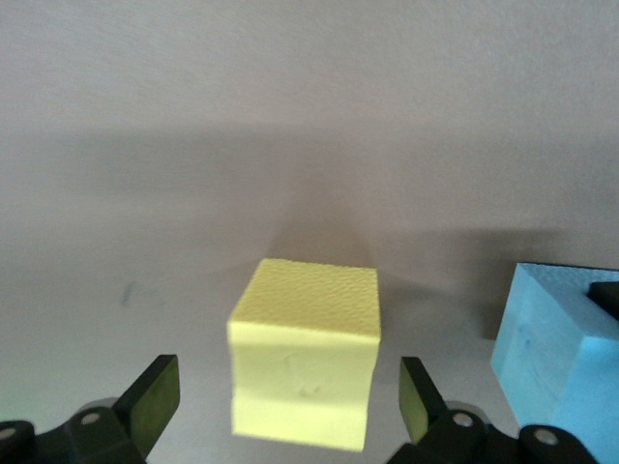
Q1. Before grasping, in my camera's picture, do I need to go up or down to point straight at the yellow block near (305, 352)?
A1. up

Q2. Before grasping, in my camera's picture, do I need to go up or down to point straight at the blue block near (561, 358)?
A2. up

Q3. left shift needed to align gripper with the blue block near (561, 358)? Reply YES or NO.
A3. NO.

